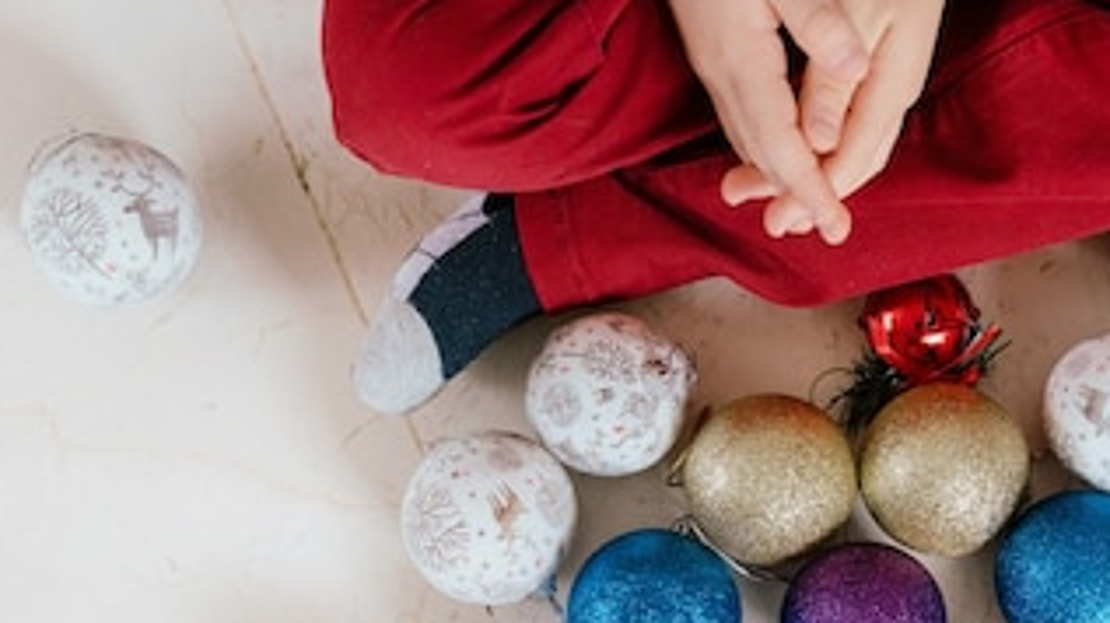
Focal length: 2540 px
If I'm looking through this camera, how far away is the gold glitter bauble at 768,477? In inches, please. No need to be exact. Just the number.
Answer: 36
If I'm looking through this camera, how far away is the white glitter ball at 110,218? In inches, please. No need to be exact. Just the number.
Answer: 37
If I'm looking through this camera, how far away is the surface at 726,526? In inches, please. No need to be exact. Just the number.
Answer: 36
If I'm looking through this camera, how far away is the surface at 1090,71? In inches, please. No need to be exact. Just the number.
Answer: 36
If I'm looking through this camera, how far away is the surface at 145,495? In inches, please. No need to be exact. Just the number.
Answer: 39
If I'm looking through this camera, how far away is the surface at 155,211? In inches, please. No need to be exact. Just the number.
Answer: 37
